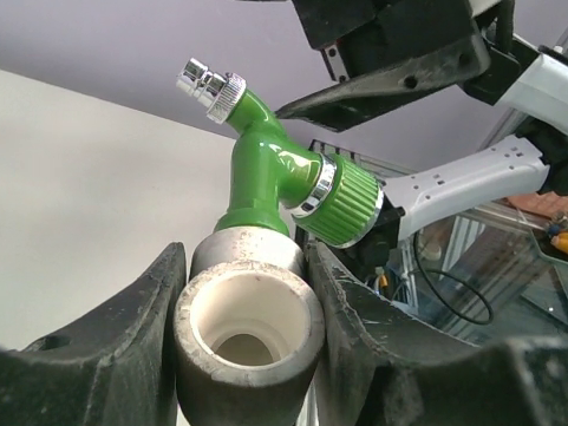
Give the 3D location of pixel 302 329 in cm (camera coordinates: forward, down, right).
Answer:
(11.1, 2.8, 0.4)

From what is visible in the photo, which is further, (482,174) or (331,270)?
(482,174)

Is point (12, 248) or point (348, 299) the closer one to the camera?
point (348, 299)

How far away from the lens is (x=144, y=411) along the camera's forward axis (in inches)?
3.04

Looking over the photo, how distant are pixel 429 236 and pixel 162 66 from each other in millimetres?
553

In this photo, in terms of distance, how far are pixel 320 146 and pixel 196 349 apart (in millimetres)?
789

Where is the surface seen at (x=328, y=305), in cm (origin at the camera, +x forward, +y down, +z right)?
(10.0, 2.0, 0.9)

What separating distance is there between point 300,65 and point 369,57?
0.491 metres

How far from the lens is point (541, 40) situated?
72.5 cm

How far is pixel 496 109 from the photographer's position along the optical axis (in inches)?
32.03

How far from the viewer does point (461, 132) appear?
0.854 m

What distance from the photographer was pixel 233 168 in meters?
0.183

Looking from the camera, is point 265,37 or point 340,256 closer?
point 340,256

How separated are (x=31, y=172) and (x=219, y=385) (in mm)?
621

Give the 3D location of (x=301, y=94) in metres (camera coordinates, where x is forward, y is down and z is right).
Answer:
(0.820, -0.211, 0.031)

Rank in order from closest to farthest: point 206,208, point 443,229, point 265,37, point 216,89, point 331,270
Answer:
point 331,270 < point 216,89 < point 206,208 < point 265,37 < point 443,229

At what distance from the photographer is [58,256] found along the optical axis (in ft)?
1.749

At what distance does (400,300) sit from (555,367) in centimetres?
64.8

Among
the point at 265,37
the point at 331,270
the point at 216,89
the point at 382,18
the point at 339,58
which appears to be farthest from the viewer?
the point at 265,37

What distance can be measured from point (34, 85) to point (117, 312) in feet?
2.634

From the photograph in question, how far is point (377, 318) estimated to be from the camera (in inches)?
3.49

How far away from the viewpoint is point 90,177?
63.9cm

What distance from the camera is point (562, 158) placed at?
21.22 inches
